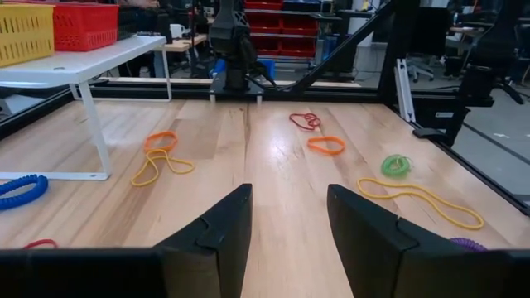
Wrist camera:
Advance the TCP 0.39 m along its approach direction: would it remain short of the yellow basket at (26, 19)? No.
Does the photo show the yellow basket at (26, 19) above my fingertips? Yes.
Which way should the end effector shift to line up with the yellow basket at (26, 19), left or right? Left.
